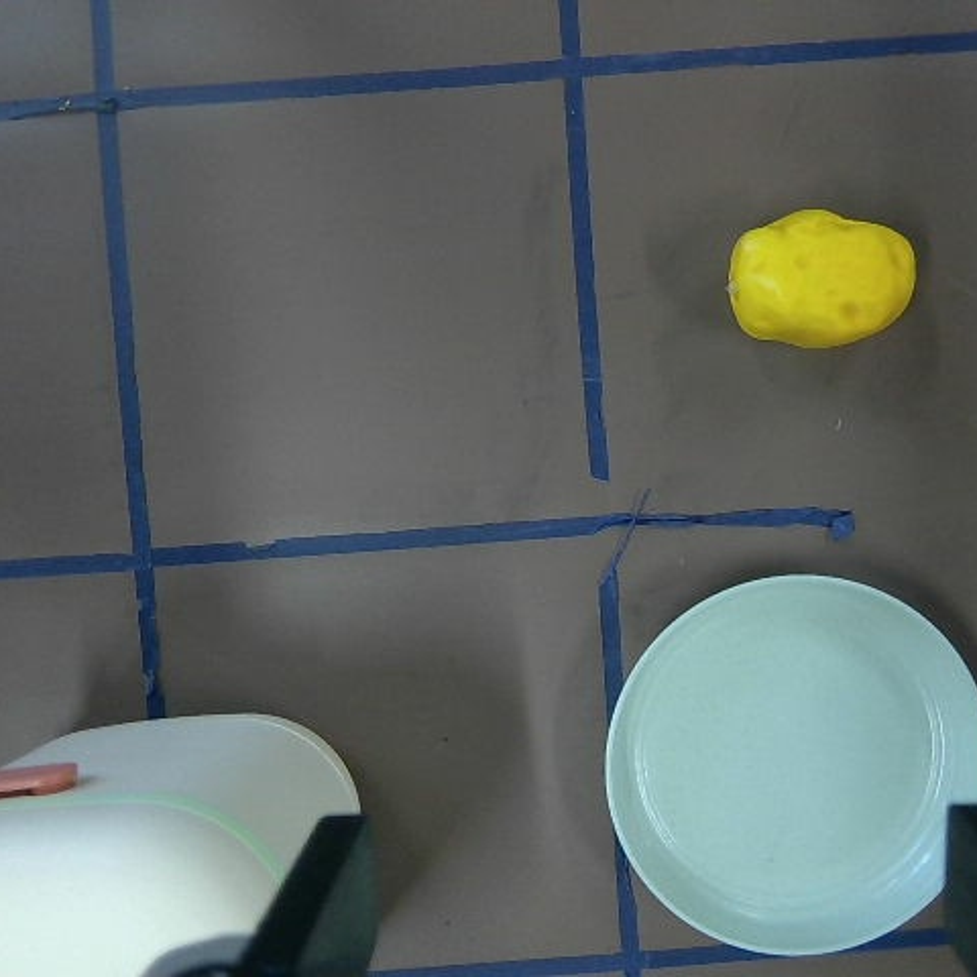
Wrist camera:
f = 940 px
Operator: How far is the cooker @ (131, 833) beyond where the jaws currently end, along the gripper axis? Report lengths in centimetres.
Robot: 16.9
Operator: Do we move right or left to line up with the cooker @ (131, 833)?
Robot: left
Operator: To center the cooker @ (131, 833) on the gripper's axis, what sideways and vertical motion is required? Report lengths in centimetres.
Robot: left by 17.3; down by 8.0
